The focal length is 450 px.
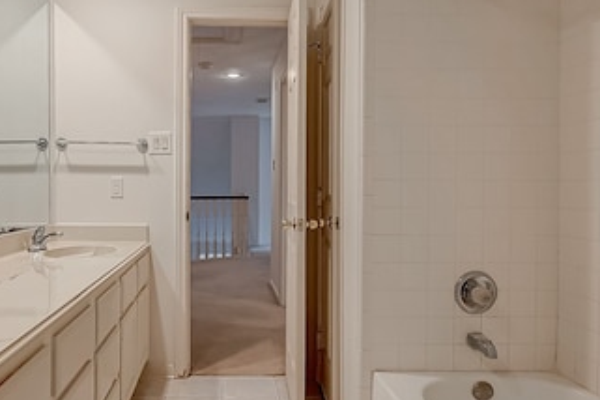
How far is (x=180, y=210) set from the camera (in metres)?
2.44

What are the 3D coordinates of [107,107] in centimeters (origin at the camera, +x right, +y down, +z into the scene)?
(-109, -52, 236)

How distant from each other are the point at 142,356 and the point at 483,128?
1.88m

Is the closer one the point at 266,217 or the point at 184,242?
the point at 184,242

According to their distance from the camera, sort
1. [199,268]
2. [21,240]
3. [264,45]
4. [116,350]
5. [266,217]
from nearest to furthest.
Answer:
[116,350] → [21,240] → [264,45] → [199,268] → [266,217]

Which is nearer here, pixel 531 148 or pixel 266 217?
pixel 531 148

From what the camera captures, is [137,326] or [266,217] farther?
[266,217]

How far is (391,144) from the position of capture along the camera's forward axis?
1.79 m

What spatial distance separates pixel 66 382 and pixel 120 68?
5.92 ft

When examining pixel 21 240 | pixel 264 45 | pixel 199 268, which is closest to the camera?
pixel 21 240

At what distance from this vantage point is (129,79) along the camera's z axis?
2381 mm

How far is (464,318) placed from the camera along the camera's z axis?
1857 millimetres

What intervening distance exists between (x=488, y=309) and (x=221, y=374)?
149 centimetres

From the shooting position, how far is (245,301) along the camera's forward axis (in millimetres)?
4208

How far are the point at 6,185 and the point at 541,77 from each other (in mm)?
2310

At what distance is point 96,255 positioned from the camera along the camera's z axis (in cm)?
214

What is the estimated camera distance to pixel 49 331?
0.98 m

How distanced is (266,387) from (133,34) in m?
2.08

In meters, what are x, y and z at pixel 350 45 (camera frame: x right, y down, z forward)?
(0.18, -0.64, 1.90)

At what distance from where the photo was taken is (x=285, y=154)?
421 cm

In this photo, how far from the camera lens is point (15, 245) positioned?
1.96m

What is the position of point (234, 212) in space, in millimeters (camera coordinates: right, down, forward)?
(-1060, 181, 6720)

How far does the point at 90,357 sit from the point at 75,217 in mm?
1254
